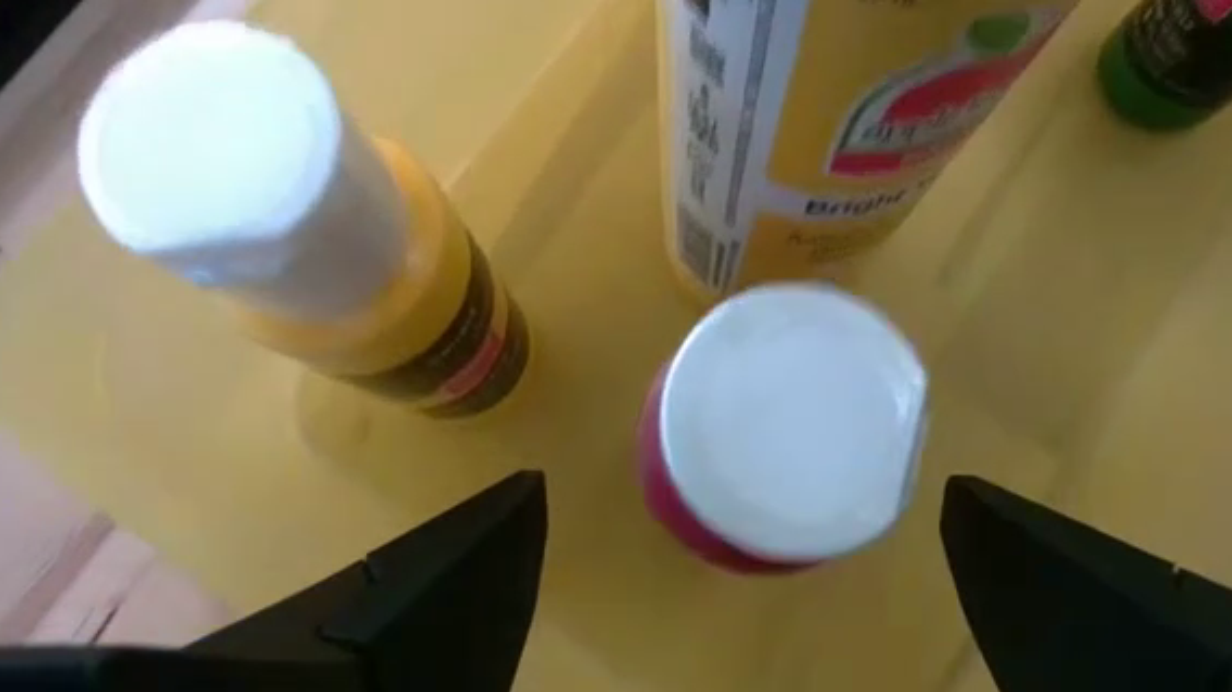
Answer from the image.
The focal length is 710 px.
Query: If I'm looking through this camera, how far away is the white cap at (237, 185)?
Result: 2.7 inches
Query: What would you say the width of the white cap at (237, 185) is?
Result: 0.9 inches
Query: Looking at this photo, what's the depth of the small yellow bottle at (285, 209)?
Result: 2.7 inches
